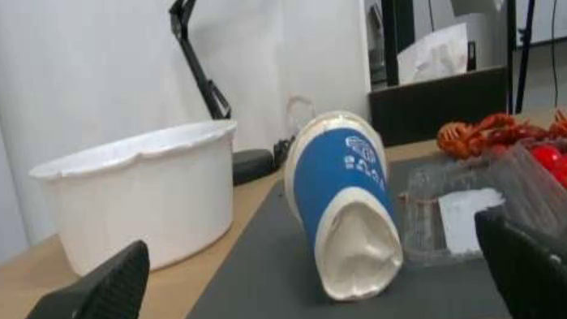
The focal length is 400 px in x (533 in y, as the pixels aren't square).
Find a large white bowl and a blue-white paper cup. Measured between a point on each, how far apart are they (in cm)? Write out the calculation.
Large white bowl: pixel (159, 187), depth ≈ 37.7 cm
Blue-white paper cup: pixel (334, 165), depth ≈ 29.1 cm
Difference across the image ≈ 15.5 cm
Depth difference = 37.7 − 29.1 = 8.6 cm
Straight-line distance = √(difference across the image² + depth difference²) = √(15.5² + 8.6²) = 17.7 cm
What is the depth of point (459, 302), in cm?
25.0
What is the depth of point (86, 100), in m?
0.963
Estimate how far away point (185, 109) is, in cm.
91.2
